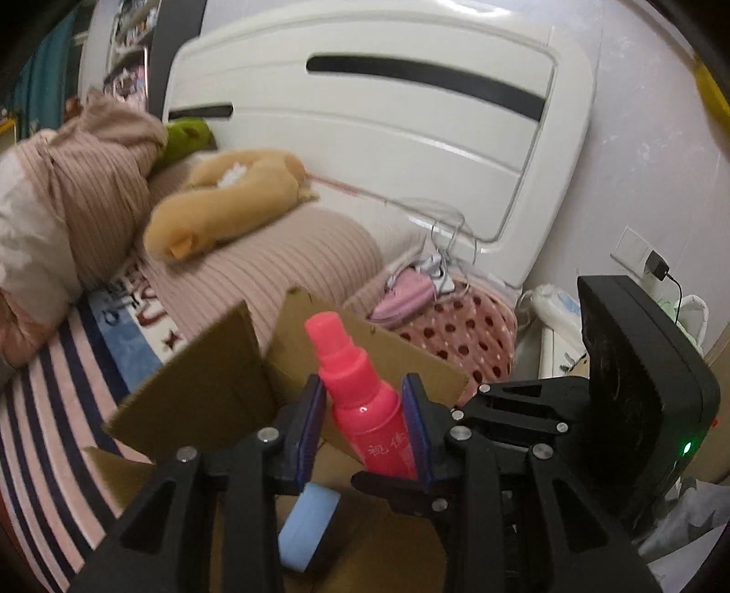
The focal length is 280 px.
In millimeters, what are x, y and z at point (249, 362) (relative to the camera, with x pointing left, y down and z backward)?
(92, 44, -211)

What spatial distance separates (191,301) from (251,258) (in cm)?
10.7

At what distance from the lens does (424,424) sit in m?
0.08

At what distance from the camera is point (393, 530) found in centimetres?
21.6

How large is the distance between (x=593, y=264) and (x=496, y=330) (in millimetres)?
331

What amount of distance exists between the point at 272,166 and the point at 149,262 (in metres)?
0.30

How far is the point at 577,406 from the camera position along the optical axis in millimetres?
117

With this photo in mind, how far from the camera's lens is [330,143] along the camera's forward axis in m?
0.55

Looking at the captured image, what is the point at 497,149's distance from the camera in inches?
15.87

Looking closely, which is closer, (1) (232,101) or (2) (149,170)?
(2) (149,170)

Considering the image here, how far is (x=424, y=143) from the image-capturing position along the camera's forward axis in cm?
46.2

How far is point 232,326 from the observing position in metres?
0.17

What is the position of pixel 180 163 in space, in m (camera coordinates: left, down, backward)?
(0.470, -0.372, -0.531)

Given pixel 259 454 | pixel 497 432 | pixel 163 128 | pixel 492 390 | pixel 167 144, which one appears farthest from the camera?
pixel 167 144

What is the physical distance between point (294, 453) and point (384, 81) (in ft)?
2.03

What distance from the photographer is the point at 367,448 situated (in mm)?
115

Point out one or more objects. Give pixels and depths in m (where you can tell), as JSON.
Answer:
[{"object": "pink spray bottle", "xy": [366, 401], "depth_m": 0.109}, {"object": "tan plush toy", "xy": [223, 201], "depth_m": 0.364}, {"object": "white headboard", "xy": [410, 118], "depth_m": 0.449}, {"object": "open cardboard box", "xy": [200, 388], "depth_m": 0.168}, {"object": "dotted pink blanket", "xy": [461, 333], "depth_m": 0.418}, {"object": "striped bedspread", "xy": [41, 411]}]

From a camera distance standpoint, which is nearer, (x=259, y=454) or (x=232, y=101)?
(x=259, y=454)
